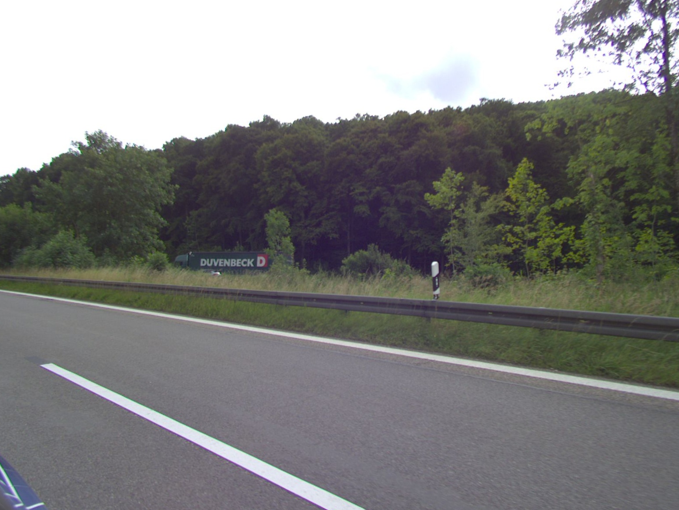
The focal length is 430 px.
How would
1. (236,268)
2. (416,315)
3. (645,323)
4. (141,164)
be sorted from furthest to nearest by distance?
(236,268) → (141,164) → (416,315) → (645,323)

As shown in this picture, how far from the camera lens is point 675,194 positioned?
18.0 metres

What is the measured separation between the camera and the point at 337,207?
3044 inches

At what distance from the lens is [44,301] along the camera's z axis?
17174 mm

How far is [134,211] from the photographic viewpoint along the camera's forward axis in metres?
37.0

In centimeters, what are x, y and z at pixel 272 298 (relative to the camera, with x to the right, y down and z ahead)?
(-158, 102, 1039)

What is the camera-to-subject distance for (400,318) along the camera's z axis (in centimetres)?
846

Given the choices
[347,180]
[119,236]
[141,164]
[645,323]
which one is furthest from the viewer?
[347,180]

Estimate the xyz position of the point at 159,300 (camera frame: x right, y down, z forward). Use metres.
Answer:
(-5.59, 1.37, 13.60)

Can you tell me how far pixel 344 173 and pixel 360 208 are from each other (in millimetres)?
7023

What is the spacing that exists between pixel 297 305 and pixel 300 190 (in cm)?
6808

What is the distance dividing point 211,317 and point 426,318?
5853 millimetres

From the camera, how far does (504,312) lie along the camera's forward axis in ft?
22.2

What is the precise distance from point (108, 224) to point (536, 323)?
37.8 metres

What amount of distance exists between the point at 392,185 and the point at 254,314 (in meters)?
66.1

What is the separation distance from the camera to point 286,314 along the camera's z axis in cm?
969

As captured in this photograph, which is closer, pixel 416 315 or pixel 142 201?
pixel 416 315

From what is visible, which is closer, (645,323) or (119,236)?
(645,323)

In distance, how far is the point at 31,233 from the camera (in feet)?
123

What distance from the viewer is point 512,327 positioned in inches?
275

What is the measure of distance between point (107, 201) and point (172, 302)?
26388 mm

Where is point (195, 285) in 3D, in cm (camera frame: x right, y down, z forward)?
(-446, 94, 1359)
